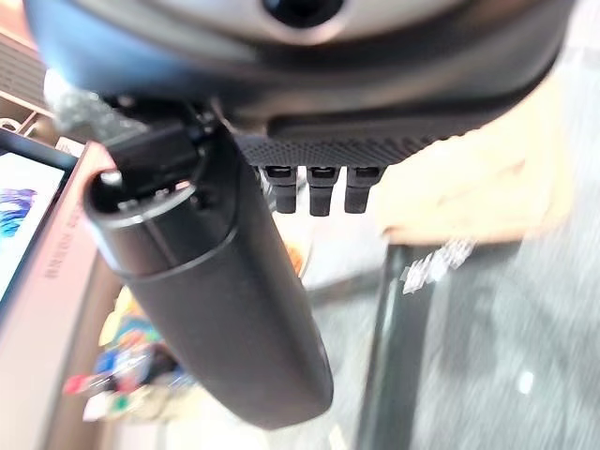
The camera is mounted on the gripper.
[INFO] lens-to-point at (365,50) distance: 4.6cm
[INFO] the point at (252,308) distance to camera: 7.0cm
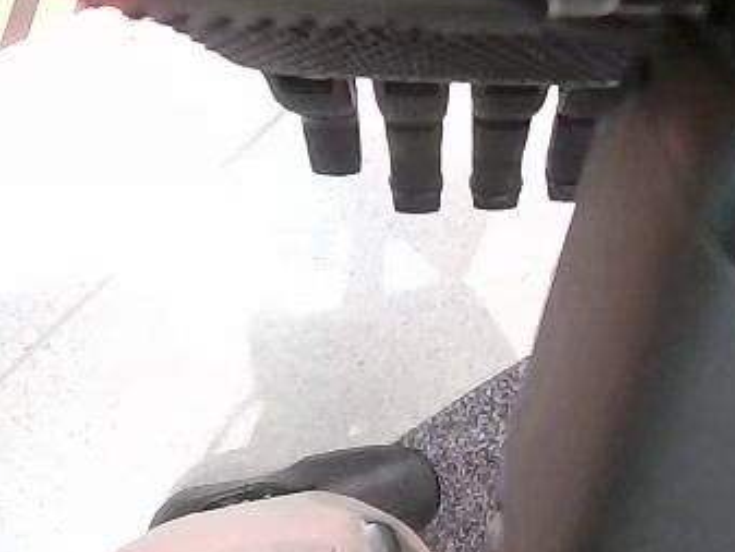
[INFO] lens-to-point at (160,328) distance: 52.9cm
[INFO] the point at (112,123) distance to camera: 54.4cm
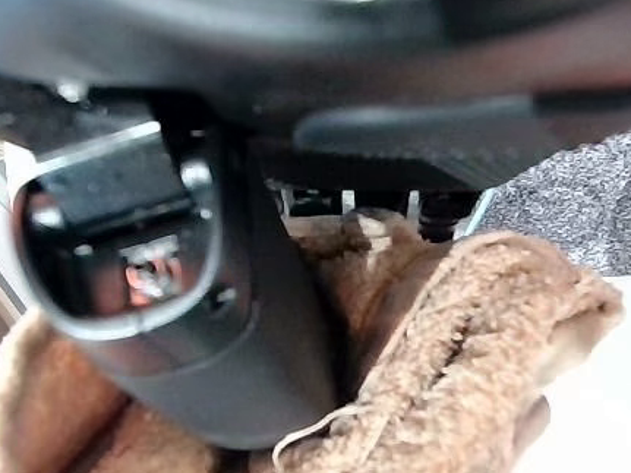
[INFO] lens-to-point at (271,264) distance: 7.5cm
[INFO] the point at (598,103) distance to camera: 5.3cm
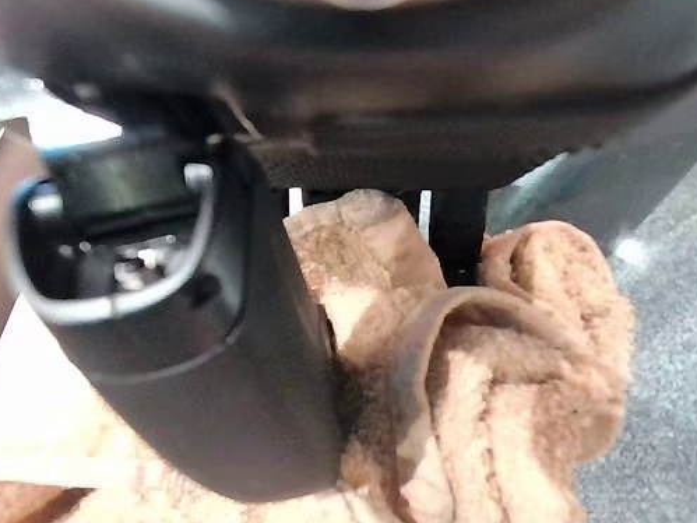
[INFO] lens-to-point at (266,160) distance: 6.8cm
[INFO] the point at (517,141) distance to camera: 6.2cm
